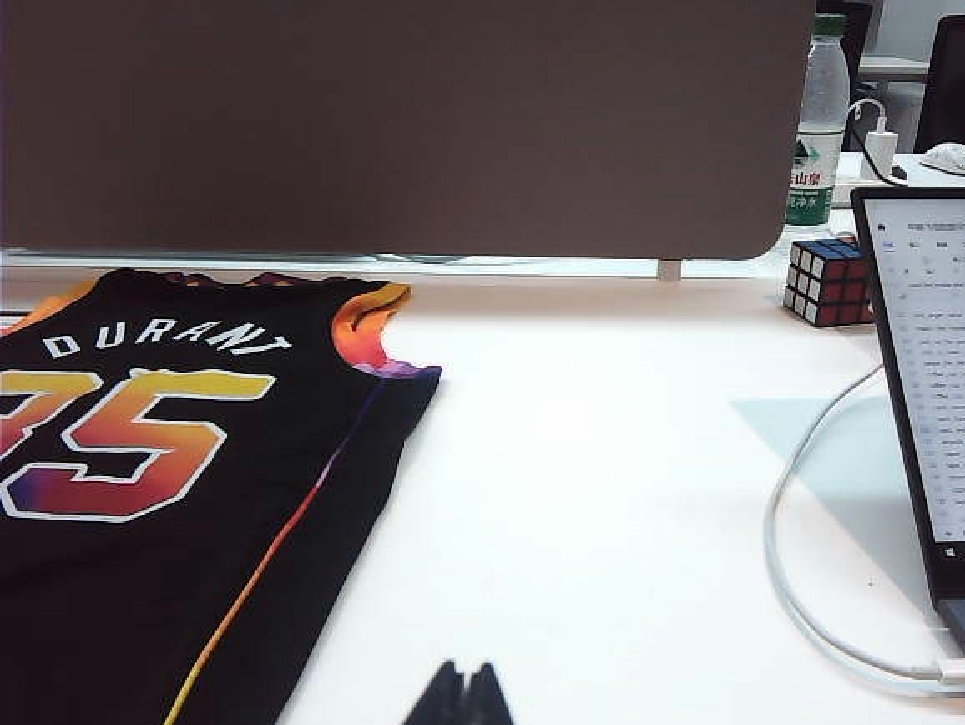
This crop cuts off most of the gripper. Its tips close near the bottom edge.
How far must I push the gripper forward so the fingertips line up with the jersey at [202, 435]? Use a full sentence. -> Looking down the gripper's axis, the fingertips are behind the jersey at [202, 435] by 321 millimeters.
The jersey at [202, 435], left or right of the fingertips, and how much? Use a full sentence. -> The lateral move that lines the hand up with the jersey at [202, 435] is 207 millimeters to the left.
